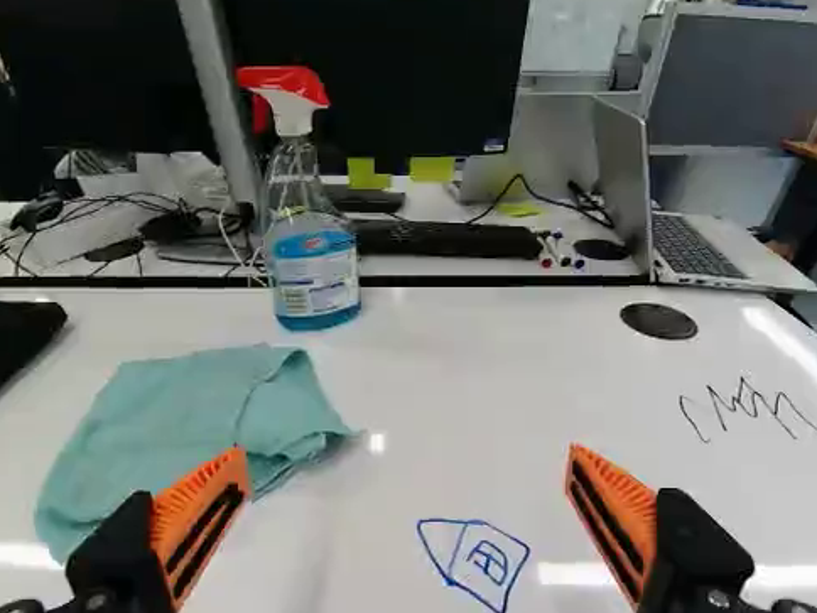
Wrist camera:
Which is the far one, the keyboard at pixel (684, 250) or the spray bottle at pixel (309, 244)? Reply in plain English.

Looks like the keyboard.

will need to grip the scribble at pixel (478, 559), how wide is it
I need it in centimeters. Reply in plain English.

I'd put it at 5.2 cm.

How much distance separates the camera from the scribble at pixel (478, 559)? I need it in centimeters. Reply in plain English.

That's 27.6 cm.

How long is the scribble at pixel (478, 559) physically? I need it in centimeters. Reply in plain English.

I'd say 7.3 cm.

